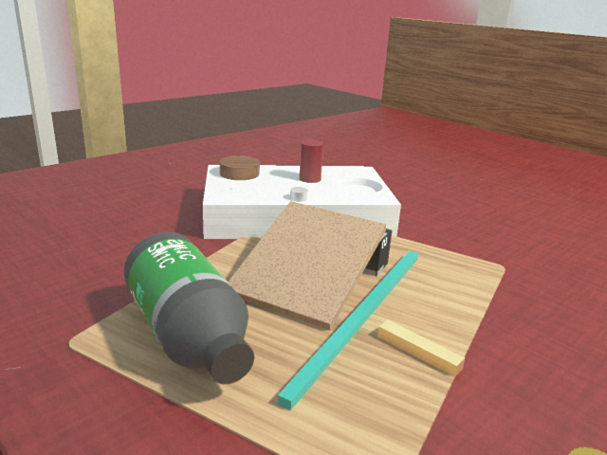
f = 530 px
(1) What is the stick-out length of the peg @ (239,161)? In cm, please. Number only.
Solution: 1.6
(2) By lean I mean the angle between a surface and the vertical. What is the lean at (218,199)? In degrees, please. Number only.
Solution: 89
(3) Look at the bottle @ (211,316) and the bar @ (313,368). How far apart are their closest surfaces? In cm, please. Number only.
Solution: 2.4
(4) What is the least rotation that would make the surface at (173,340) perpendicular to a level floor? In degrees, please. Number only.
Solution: 6
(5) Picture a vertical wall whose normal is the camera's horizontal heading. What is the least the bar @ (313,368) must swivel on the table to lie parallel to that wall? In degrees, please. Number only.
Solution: 60
